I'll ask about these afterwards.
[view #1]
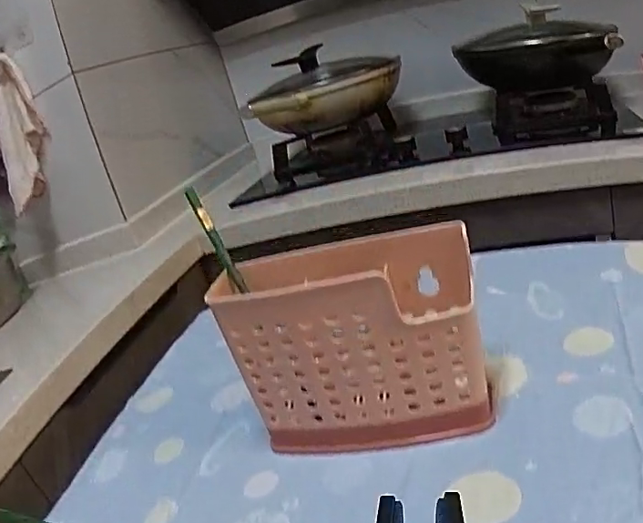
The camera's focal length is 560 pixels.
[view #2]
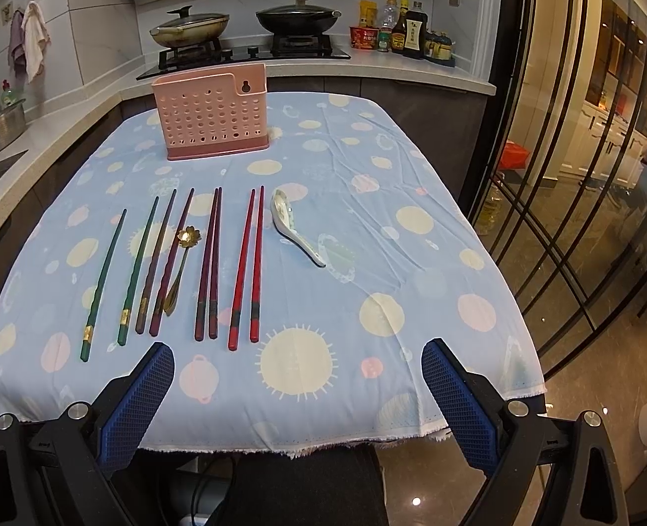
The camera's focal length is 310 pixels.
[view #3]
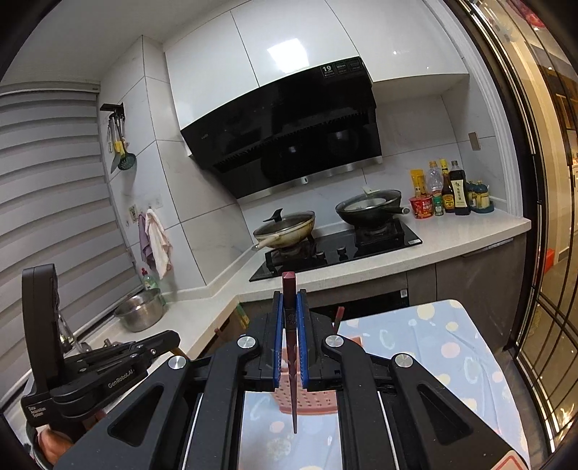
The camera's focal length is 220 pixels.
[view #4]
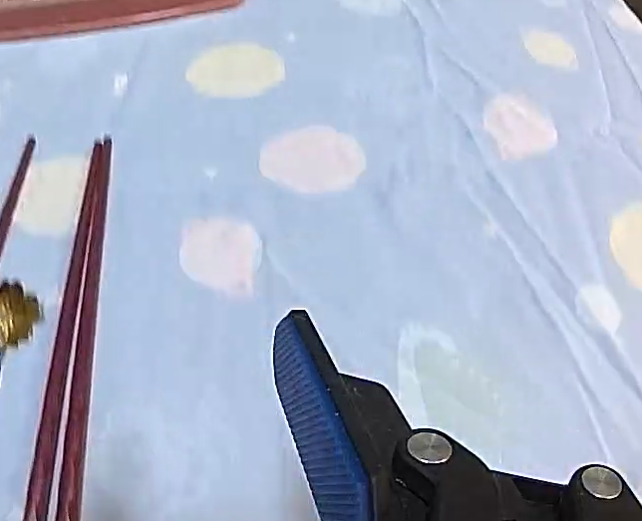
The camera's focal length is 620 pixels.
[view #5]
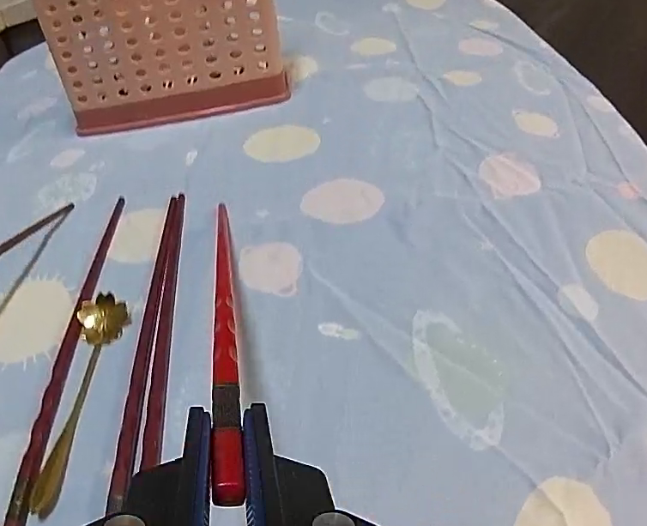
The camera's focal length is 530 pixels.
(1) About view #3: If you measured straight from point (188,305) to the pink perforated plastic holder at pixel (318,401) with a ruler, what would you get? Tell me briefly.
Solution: About 791 mm apart.
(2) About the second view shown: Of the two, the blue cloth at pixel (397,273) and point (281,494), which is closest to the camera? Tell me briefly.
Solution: Going with point (281,494).
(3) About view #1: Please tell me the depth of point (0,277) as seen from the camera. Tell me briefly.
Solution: It's roughly 932 mm from the lens.
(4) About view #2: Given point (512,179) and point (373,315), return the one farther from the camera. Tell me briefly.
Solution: The more distant is point (512,179).
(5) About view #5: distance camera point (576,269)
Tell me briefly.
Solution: It's 263 mm away.
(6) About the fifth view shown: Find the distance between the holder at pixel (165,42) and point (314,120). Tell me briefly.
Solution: I get 126 mm.
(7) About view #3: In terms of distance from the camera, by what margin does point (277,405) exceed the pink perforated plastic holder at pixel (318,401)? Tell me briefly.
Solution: Close to 56 mm.
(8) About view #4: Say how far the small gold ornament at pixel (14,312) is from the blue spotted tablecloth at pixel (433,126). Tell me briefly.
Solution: Roughly 210 mm in a straight line.
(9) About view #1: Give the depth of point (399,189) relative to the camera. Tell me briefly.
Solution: I'd say 839 mm.
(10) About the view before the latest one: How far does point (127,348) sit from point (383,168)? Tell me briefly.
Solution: approx 138 mm
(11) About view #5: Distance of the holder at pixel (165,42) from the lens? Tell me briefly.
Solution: The holder at pixel (165,42) sits about 366 mm away.
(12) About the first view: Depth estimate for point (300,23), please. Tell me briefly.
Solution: Roughly 1344 mm.
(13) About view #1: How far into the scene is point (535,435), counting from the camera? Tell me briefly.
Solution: I'd say 369 mm.
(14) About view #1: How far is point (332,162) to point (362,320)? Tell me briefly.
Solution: They're about 758 mm apart.
